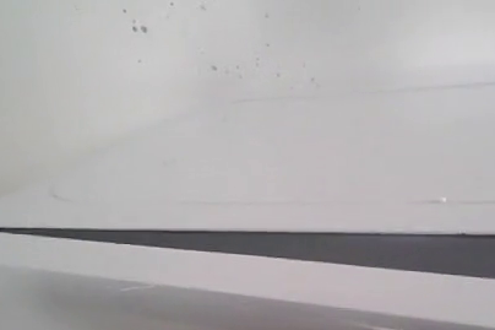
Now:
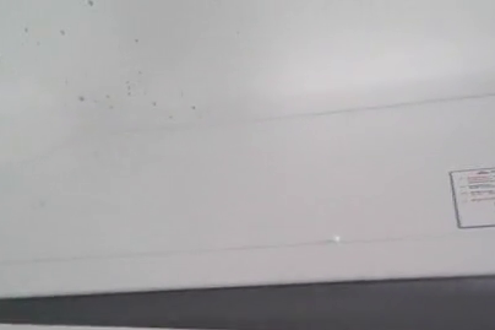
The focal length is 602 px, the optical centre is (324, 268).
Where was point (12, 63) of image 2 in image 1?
[158, 34]
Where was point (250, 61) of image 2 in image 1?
[369, 37]
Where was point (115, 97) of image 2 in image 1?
[244, 68]
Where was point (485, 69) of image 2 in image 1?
out of view
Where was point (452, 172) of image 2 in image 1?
out of view
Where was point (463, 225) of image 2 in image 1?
out of view
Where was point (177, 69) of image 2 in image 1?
[301, 43]
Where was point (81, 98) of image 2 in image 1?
[214, 68]
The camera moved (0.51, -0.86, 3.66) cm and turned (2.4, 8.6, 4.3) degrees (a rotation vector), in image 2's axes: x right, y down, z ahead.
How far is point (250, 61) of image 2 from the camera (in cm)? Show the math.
Same point in image 1: (369, 37)
Lens distortion: small
Without the rotation = (369, 37) rotated by (-2.4, -8.6, -4.3) degrees = (262, 66)
Disparity in x = 262 - 250 = 12 px
Pixels from centre = 262 - 324 = -62 px
Depth = (focal length * move right - pixels from centre * move ahead) / disparity = (602 * 0.51 - (-62) * 3.66) / 12 = (307.02 - (-226.92)) / 12 = 533.94 / 12 = 44.5 cm
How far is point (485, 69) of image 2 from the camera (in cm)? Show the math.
Same point in image 1: out of view, so can't triangulate
Depth by eye ≈ 42.5 cm
